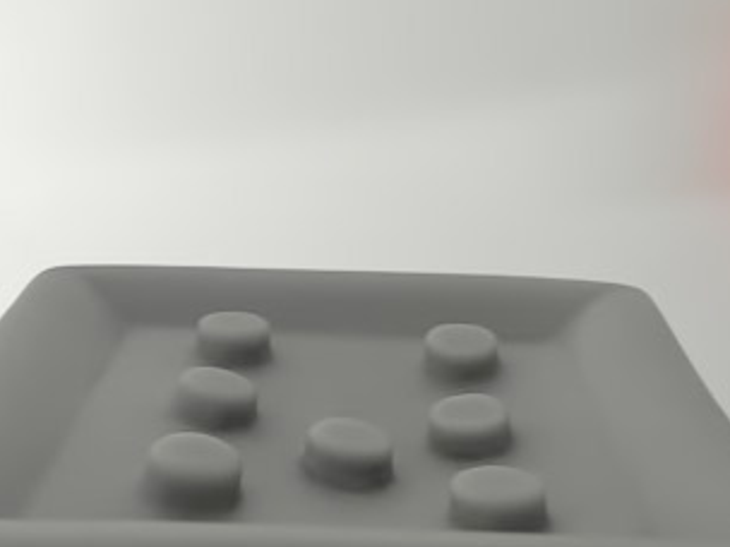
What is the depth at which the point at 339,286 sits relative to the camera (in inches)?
4.19

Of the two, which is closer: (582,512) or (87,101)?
(582,512)

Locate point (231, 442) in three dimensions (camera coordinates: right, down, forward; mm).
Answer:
(-9, 12, 83)

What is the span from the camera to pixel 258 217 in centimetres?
26.1

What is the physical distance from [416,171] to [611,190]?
4.2 centimetres

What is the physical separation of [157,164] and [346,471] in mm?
188

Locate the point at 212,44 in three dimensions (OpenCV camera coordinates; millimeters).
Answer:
(-31, -47, 251)

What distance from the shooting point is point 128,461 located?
3.15 inches

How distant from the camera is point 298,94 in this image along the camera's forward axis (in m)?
0.25

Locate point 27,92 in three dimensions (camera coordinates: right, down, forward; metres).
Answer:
(-0.070, -0.038, 0.253)

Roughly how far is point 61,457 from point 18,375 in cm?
1.1

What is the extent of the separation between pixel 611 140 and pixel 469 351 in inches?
6.74

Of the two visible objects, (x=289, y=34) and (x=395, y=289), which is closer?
(x=395, y=289)

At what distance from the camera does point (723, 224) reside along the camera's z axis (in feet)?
0.86

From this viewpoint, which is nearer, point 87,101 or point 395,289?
point 395,289

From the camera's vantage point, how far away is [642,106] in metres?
0.26

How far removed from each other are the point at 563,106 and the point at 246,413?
0.18 metres

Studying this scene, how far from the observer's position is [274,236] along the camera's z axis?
26.2 cm

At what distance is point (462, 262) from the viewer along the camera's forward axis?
0.26 meters

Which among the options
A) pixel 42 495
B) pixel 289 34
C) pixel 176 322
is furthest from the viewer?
pixel 289 34

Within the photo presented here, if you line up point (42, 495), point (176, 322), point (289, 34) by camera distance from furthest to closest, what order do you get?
point (289, 34) → point (176, 322) → point (42, 495)

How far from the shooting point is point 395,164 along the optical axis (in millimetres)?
258
